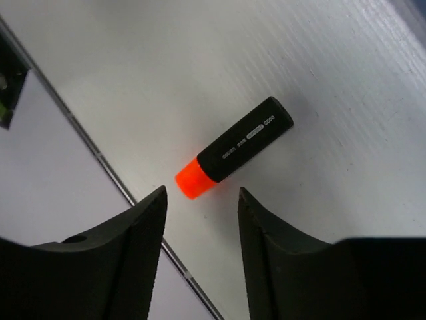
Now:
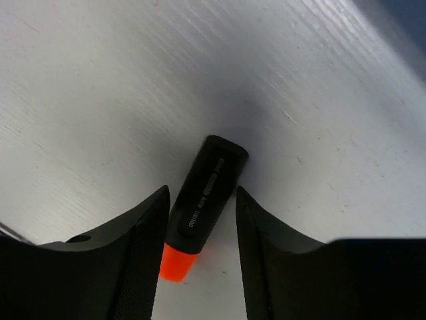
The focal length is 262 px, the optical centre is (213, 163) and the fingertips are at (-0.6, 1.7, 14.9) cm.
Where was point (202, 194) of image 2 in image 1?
[244, 137]
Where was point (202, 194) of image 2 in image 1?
[244, 137]
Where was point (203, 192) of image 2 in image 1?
[246, 136]
